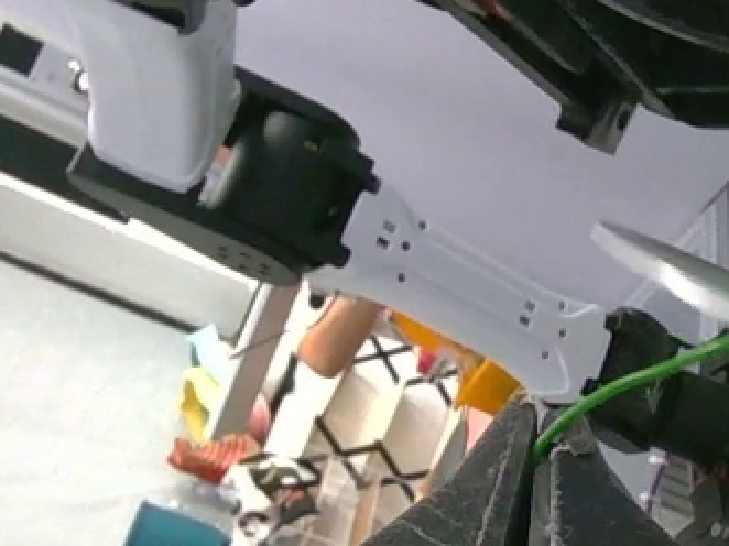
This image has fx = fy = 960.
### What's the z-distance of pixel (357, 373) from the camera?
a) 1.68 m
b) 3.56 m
b) 3.56 m

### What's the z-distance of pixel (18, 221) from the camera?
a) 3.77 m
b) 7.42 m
a) 3.77 m

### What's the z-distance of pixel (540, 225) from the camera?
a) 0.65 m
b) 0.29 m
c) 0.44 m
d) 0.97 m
d) 0.97 m

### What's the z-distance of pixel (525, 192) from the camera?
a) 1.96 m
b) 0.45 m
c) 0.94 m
c) 0.94 m

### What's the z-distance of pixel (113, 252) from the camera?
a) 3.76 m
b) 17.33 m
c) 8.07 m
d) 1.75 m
a) 3.76 m

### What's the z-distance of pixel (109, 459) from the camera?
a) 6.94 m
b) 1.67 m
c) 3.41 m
c) 3.41 m

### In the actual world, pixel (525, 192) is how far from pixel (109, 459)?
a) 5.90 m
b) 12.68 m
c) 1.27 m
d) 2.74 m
d) 2.74 m

